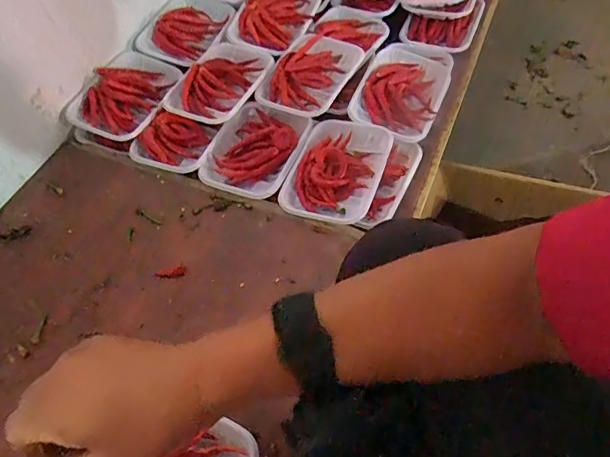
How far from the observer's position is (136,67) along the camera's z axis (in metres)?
0.606

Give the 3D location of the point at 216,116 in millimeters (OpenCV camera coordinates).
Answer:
(-102, -130, 548)

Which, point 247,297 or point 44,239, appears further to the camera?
point 44,239

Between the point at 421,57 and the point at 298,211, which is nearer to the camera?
the point at 298,211

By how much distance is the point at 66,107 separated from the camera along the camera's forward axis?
1.805 ft

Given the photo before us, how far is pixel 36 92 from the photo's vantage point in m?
0.514

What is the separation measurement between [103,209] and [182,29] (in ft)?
0.916

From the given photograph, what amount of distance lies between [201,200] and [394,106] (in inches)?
9.80

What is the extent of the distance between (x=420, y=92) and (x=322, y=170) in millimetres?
168

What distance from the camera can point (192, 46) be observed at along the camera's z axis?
2.044 feet

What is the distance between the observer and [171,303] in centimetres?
43.8

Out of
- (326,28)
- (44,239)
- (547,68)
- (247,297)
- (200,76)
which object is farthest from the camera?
(547,68)

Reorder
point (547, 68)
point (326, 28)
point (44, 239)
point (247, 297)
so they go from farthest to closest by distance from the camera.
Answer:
point (547, 68) → point (326, 28) → point (44, 239) → point (247, 297)

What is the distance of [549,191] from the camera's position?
0.657m

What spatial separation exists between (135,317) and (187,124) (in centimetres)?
23.5

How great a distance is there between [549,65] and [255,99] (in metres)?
0.932

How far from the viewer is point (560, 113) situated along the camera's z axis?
36.80 inches

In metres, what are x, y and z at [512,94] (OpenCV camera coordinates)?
(0.461, -0.298, 1.051)

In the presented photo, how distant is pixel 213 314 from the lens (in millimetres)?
430

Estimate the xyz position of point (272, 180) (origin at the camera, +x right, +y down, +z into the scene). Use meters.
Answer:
(-0.036, -0.054, 0.524)

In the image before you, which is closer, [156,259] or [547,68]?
[156,259]

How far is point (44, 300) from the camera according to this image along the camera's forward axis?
0.444 meters

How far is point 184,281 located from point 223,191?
0.109 meters
